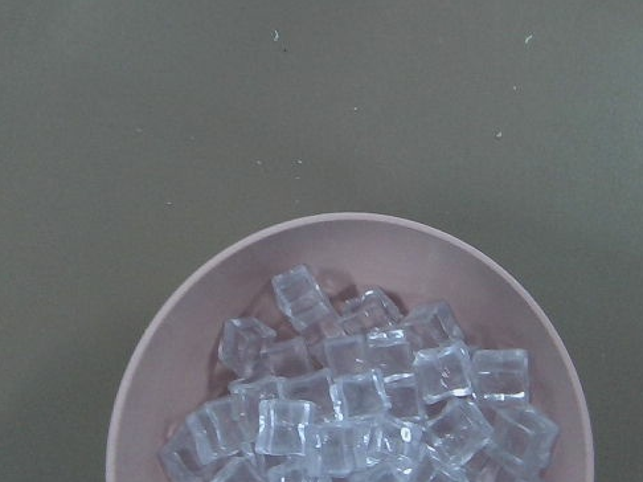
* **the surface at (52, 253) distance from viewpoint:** 34 cm
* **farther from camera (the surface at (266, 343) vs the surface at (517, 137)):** the surface at (517, 137)
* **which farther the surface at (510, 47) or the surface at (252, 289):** the surface at (510, 47)
